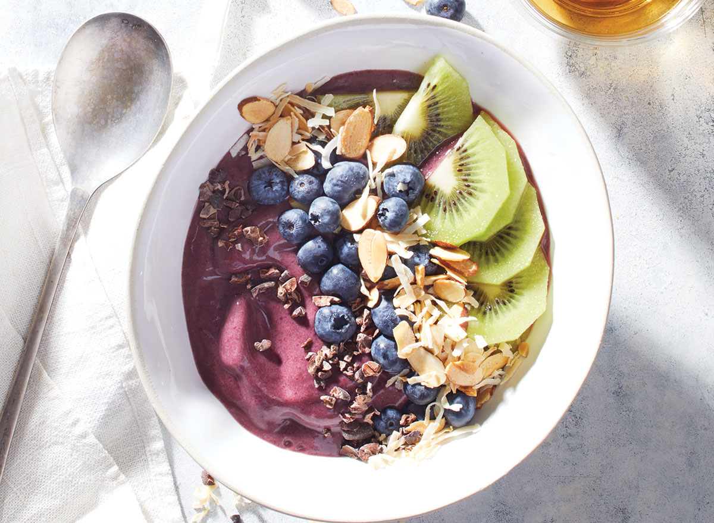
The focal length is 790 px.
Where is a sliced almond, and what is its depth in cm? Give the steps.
Location: (372, 253)
Edges: (370, 228), (375, 281)
Span in the image = √((375 - 370)² + (281 - 228)²) = 53 px
Physical span ≈ 1.8 cm
Distance from the camera = focal length · physical span / span in the image = 790 · 1.8 / 53 = 26.8 cm
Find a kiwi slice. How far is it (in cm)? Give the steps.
Location: (466, 187)
Edges: (443, 241), (490, 129)
Span in the image = √((490 - 443)² + (241 - 129)²) = 121 px
Physical span ≈ 4.0 cm
Distance from the camera = focal length · physical span / span in the image = 790 · 4.0 / 121 = 26.1 cm
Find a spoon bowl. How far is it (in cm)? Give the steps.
Location: (109, 96)
Edges: (88, 188), (129, 14)
Span in the image = √((129 - 88)² + (188 - 14)²) = 179 px
Physical span ≈ 6.7 cm
Distance from the camera = focal length · physical span / span in the image = 790 · 6.7 / 179 = 29.6 cm
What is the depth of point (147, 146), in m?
0.294
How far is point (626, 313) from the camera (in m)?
0.302
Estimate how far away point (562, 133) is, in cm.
25.7
